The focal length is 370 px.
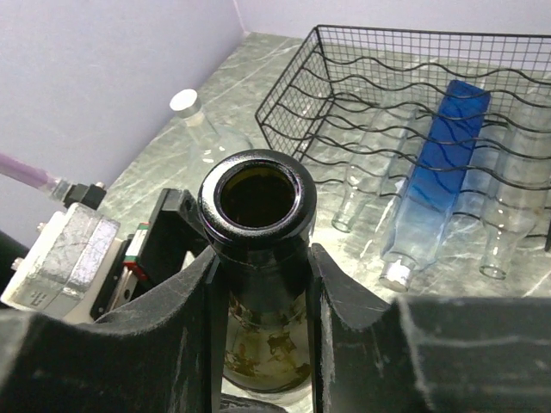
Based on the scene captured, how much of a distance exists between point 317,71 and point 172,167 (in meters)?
0.34

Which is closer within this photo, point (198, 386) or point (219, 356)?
point (198, 386)

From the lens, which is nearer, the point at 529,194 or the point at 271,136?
the point at 529,194

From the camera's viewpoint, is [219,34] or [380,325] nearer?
[380,325]

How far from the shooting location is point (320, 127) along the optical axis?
2.150 ft

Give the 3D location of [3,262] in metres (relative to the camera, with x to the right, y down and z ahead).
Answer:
(-0.156, 0.032, 0.217)

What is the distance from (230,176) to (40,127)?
2.174ft

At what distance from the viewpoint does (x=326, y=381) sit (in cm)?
8.9

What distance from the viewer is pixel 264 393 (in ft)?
0.49

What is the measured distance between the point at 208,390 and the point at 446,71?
67.9 cm

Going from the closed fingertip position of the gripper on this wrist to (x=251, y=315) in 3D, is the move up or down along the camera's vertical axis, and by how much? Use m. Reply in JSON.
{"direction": "down", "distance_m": 0.020}

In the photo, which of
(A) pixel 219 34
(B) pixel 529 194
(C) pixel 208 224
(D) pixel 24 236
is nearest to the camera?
(C) pixel 208 224

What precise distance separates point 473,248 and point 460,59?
367mm

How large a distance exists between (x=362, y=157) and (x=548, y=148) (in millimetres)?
251

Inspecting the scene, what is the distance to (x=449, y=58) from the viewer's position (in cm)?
65.2

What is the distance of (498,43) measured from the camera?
1.920 feet

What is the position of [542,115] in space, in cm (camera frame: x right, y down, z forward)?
(38.9, -13.2, 52.7)

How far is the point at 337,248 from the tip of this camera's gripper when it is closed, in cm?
38.0

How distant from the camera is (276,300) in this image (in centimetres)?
12.2

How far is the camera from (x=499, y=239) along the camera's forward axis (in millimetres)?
418

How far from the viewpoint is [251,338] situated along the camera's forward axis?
5.47 inches

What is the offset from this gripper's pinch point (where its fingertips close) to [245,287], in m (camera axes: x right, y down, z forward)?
(-0.007, 0.007, -0.036)

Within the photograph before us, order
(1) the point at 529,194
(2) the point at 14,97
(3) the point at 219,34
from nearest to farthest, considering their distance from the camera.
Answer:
1. (1) the point at 529,194
2. (2) the point at 14,97
3. (3) the point at 219,34

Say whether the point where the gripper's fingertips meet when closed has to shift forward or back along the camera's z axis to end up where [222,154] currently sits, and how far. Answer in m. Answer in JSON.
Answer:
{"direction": "forward", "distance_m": 0.325}

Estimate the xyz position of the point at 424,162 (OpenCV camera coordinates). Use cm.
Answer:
(19.1, -5.7, 47.5)

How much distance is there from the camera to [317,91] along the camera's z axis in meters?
0.71

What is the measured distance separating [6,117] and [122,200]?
0.22 metres
